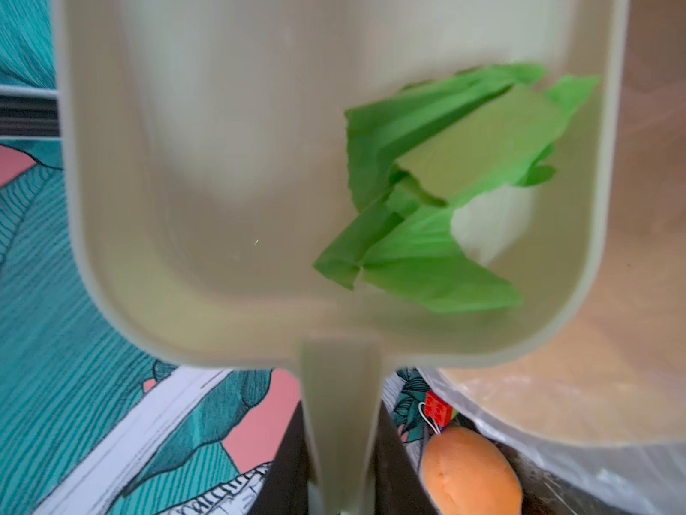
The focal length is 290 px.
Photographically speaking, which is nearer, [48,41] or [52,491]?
[52,491]

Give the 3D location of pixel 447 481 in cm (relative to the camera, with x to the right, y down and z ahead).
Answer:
(13.0, 26.1, 36.9)

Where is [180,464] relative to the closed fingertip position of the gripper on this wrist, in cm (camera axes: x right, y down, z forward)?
(-17.0, 15.5, 21.4)

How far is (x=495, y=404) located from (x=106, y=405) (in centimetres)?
35.9

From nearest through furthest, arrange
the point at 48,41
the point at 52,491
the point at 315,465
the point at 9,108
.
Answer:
the point at 315,465 < the point at 52,491 < the point at 48,41 < the point at 9,108

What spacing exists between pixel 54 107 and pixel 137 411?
13.27 inches

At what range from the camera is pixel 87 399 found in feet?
0.943

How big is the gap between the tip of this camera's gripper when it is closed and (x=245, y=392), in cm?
31.0

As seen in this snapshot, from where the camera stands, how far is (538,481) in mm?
375

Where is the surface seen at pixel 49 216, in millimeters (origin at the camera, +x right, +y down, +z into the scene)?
(-327, -42, 317)

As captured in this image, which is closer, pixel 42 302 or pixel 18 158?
pixel 42 302

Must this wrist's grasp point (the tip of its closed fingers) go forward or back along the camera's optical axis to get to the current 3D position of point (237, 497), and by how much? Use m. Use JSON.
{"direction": "forward", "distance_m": 0.230}

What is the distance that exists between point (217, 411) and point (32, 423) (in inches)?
6.22

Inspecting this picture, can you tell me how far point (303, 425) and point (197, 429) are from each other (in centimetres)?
31.8

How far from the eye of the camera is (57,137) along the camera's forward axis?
33.9cm

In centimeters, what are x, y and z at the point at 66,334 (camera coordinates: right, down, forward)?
(-28.3, 7.3, 29.5)

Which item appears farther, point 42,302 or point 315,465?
point 42,302

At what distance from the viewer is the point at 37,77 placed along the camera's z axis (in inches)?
12.00

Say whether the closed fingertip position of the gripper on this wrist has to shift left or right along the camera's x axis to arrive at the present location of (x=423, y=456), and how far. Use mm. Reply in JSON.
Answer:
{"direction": "right", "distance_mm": 117}

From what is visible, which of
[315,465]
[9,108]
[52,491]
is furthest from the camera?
[9,108]

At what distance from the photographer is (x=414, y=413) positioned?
476 millimetres

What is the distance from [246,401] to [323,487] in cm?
33.0

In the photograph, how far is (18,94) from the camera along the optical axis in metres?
0.309

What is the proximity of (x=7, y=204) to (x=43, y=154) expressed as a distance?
0.067 metres

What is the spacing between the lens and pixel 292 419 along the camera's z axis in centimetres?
8.6

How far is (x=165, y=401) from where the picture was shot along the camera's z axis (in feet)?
1.047

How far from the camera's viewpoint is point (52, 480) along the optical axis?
261 mm
